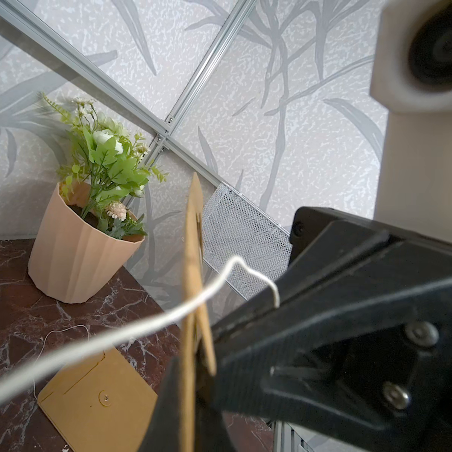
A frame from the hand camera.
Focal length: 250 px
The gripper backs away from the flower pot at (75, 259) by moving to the right.
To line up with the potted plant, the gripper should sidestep left.
